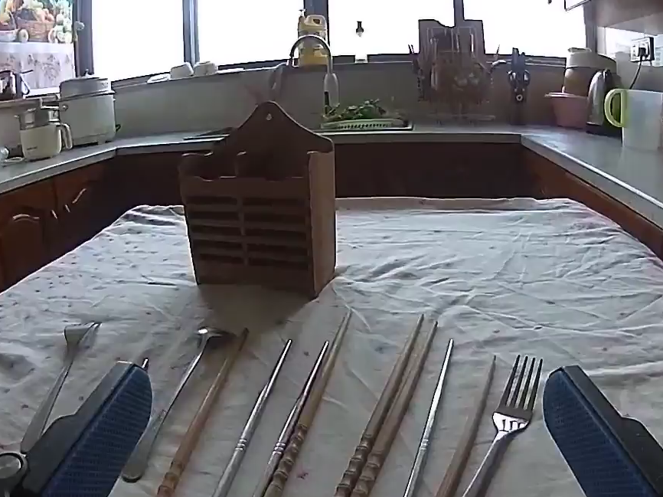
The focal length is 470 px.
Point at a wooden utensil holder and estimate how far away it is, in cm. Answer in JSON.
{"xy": [259, 197], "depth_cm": 43.7}
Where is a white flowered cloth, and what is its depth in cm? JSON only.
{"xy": [545, 279], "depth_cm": 45.6}
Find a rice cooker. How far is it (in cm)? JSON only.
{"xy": [86, 99], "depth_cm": 175.1}
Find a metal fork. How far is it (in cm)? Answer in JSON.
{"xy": [515, 411], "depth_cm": 26.6}
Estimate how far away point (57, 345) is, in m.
0.350
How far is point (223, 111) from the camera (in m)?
2.039
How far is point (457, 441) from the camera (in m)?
0.248
